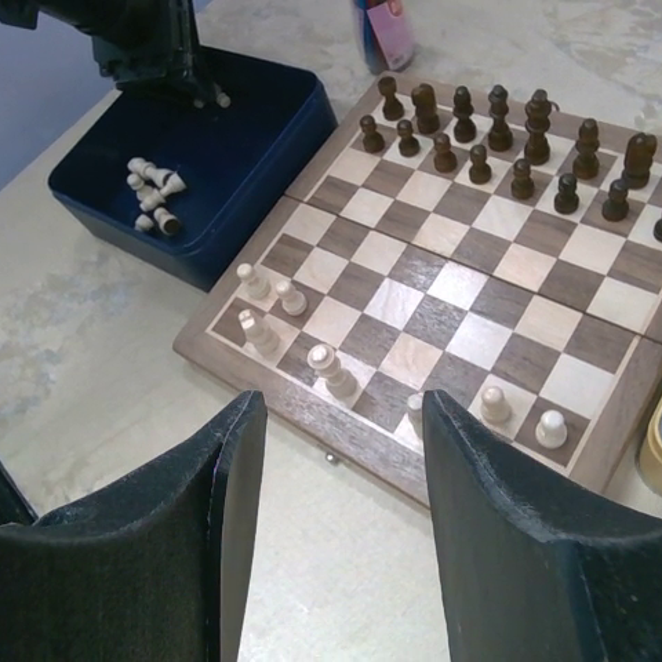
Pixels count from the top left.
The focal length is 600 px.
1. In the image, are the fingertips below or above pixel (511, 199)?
below
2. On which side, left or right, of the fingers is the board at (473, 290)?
right
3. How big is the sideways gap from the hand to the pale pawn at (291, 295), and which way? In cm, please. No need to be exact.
left by 4 centimeters
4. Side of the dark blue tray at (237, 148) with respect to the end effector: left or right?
left
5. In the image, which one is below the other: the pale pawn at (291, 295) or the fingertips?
the fingertips
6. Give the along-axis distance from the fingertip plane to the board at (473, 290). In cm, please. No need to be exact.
18 centimeters
